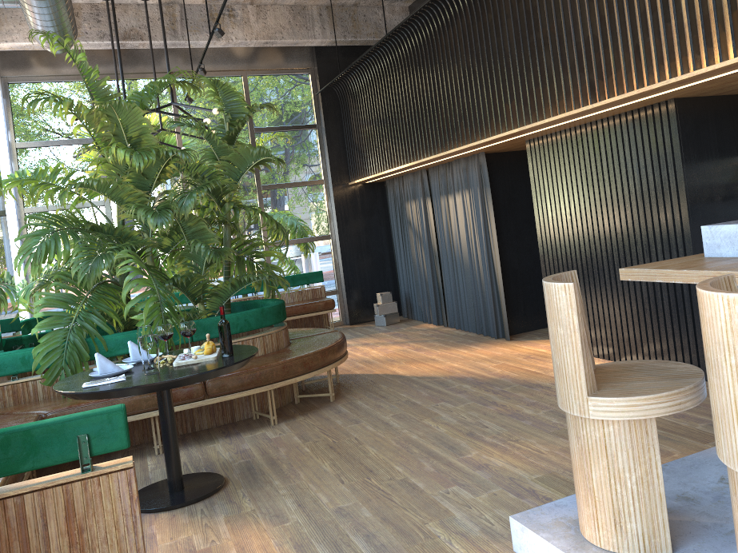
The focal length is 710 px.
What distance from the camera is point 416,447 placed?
4.49m

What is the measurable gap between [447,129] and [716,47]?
139 inches

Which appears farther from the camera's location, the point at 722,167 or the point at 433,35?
the point at 433,35

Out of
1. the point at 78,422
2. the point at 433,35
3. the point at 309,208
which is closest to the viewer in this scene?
the point at 78,422

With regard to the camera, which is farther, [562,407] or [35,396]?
[35,396]

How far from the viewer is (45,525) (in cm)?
276

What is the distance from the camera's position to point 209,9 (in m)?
9.05

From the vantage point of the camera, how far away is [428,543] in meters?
3.18

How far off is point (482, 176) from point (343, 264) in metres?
3.42

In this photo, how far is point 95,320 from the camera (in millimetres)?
5548

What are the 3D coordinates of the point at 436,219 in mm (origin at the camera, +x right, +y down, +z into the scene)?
(839, -713, 8823)

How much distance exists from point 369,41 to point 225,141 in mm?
4288

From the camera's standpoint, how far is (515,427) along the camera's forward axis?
4.56m

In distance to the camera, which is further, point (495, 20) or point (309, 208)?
point (309, 208)

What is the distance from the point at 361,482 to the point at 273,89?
7365 millimetres

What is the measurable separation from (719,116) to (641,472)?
3.44 metres

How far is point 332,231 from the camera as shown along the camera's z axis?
1049 cm

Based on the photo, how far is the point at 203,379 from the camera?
3.94m

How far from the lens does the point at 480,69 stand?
6301 mm

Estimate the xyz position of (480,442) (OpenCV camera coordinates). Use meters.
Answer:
(0.69, 1.01, 4.39)

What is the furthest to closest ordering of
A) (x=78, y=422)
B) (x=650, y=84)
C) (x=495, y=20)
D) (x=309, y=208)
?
(x=309, y=208), (x=495, y=20), (x=650, y=84), (x=78, y=422)

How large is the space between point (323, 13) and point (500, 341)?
202 inches

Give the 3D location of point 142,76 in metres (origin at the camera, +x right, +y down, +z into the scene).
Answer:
(-2.99, -2.66, 9.62)
